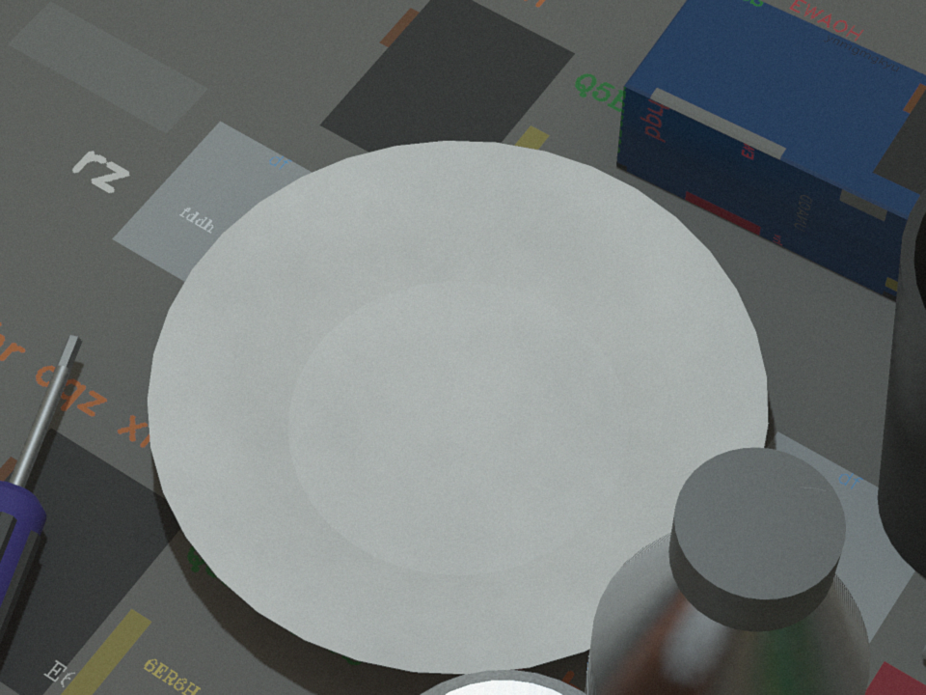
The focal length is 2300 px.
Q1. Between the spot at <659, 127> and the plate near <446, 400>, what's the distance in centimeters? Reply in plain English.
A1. In the real scene, the spot at <659, 127> and the plate near <446, 400> are separated by 9.6 centimetres, point to point.

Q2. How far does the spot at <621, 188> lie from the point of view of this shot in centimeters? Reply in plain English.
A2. From the viewpoint of this photo, the spot at <621, 188> is 62.7 centimetres away.

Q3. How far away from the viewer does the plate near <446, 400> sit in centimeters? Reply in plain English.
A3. The distance between the lens and the plate near <446, 400> is 61.2 centimetres.

